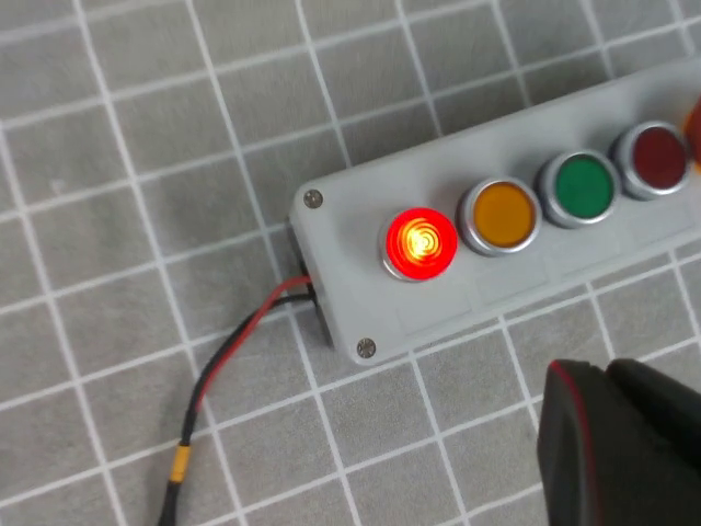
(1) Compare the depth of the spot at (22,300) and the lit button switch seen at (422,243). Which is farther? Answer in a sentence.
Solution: Ranking the spot at (22,300) and the lit button switch seen at (422,243) by depth, the farther comes out as the spot at (22,300).
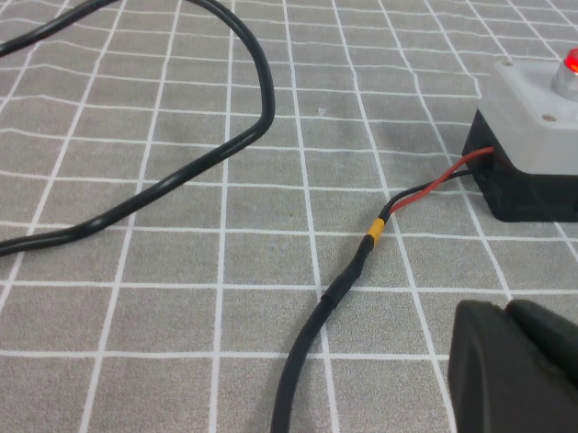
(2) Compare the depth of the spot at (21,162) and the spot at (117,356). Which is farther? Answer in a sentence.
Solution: Ranking the spot at (21,162) and the spot at (117,356) by depth, the farther comes out as the spot at (21,162).
